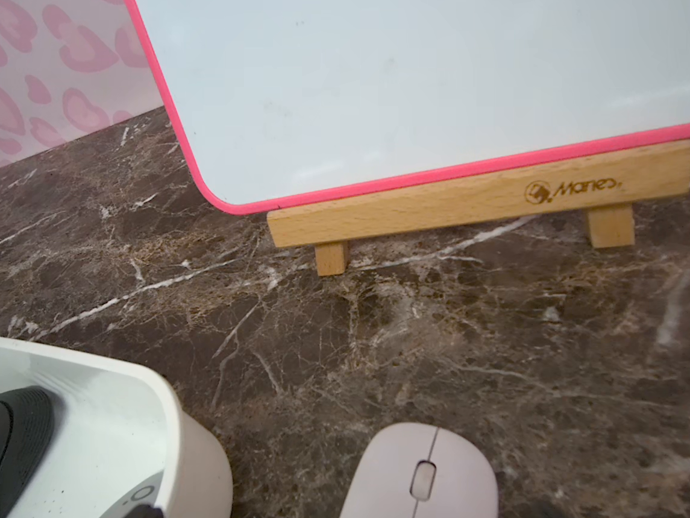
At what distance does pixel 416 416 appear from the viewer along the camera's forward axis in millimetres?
197

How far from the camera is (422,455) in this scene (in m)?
0.165

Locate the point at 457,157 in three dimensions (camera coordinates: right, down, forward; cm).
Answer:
(5.5, -4.6, 20.8)

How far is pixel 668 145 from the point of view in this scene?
0.561ft

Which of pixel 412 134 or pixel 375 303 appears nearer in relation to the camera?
pixel 412 134

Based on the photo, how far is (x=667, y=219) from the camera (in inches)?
8.59

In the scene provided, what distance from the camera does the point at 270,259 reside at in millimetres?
295

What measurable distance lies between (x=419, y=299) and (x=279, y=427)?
0.340 feet

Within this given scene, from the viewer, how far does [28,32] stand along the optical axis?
1.662 ft

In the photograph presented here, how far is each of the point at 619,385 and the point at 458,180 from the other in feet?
0.366

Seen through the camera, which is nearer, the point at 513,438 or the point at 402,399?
the point at 513,438

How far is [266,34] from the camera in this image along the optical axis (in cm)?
20.5

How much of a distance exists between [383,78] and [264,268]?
0.147m

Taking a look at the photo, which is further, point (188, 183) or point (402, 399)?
point (188, 183)

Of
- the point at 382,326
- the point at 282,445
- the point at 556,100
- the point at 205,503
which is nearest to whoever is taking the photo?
the point at 205,503

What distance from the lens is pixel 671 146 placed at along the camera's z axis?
0.170 m

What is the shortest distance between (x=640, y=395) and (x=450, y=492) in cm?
9.4

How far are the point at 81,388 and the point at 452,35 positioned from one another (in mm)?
274

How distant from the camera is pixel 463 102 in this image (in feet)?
0.647

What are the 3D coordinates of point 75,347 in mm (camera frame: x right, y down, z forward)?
(-212, 65, 308)

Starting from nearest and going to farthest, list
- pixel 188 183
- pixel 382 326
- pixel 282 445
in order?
pixel 282 445 < pixel 382 326 < pixel 188 183

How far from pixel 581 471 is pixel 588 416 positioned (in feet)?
0.073

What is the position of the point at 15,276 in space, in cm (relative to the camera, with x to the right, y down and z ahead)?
(-33.1, 1.7, 39.9)
